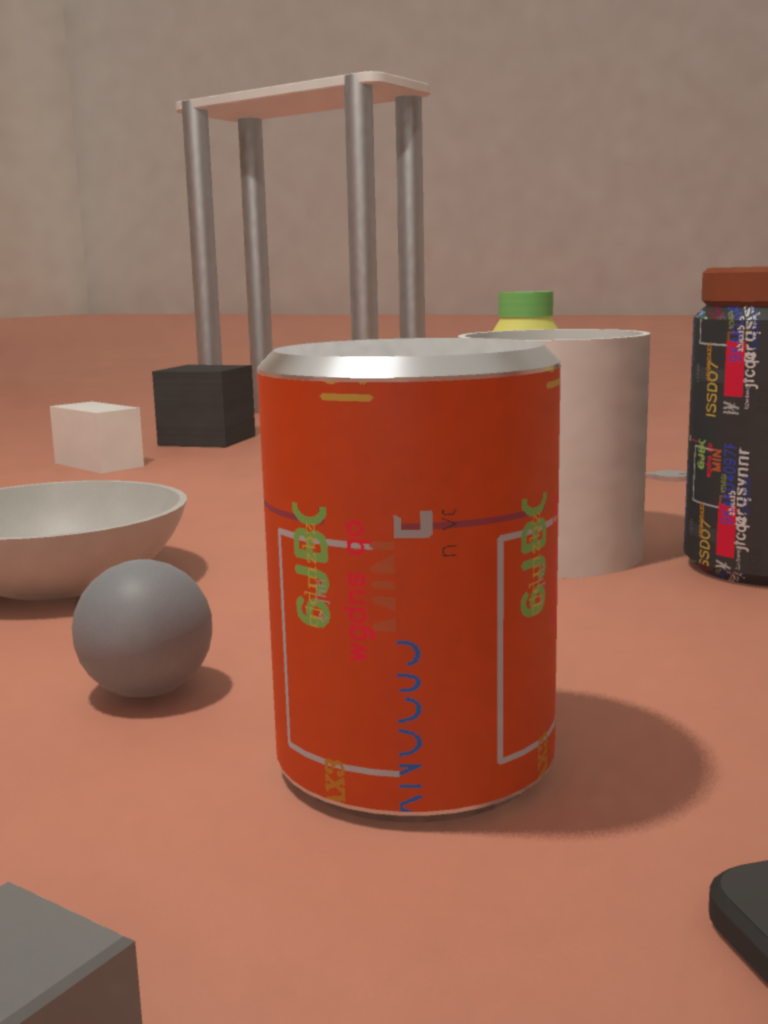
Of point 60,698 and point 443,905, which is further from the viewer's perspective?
point 60,698

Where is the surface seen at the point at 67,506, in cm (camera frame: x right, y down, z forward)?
(-15.1, -0.3, 49.3)

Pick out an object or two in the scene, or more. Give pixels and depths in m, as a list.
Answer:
- can [412, 570]: 0.228 m
- cube [204, 405]: 0.798 m

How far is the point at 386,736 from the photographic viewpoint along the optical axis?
0.778 feet

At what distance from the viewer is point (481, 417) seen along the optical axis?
22.3cm

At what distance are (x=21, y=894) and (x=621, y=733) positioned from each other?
0.175 meters

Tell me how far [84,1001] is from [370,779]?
100mm

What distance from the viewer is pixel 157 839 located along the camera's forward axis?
241 mm

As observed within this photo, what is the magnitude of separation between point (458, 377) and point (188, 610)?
0.131m

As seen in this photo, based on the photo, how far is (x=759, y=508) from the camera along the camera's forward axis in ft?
1.344

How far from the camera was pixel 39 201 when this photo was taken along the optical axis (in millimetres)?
4187

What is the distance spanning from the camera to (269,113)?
91.9cm

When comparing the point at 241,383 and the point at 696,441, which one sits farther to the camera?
the point at 241,383

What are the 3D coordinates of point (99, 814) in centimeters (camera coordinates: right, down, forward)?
(-7.0, 7.4, 25.3)

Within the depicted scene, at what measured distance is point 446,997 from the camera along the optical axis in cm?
18.6

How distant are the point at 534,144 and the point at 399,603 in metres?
3.109

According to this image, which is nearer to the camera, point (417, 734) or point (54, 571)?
point (417, 734)

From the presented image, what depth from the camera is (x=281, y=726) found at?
0.851 ft
